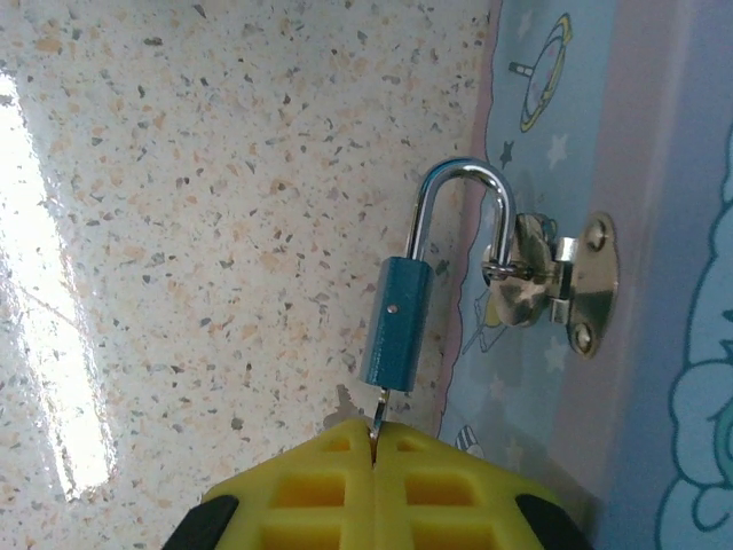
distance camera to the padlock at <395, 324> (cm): 8.3
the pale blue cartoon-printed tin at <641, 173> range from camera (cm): 5.9
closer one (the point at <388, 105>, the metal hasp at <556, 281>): metal hasp at <556, 281>
